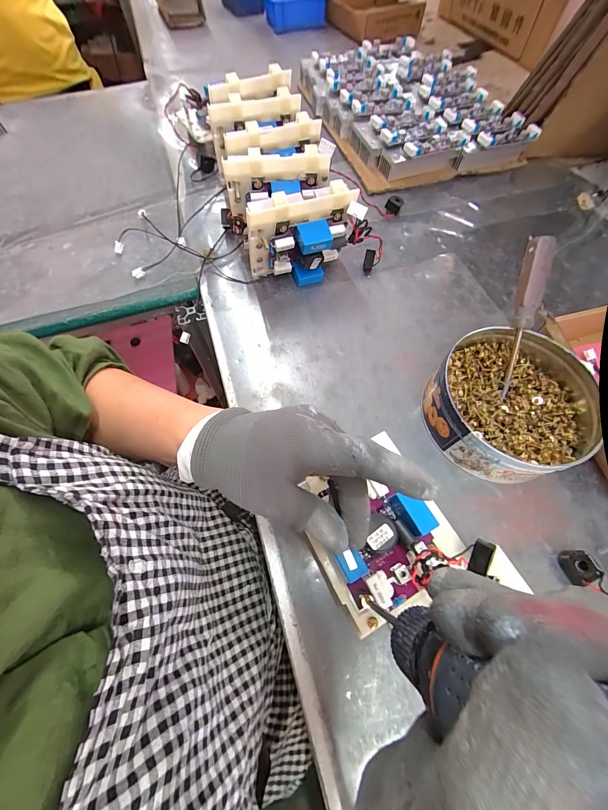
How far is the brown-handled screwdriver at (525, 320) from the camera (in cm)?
31.7
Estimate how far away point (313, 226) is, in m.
0.36
